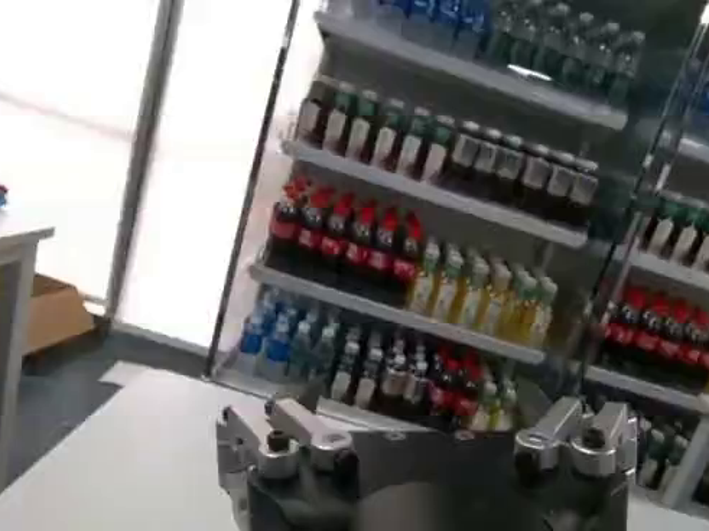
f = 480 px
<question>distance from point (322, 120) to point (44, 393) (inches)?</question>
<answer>roughly 52 in</answer>
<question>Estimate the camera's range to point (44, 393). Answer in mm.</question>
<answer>The camera is 1686 mm from point (44, 393).</answer>
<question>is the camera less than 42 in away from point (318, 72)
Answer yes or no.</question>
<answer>no</answer>
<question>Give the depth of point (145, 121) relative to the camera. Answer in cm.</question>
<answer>The camera is 192 cm from point (145, 121).</answer>
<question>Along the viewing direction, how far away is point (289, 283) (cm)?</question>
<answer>I'd estimate 135 cm.</answer>
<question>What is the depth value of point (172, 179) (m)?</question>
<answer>The depth is 1.98 m.</answer>
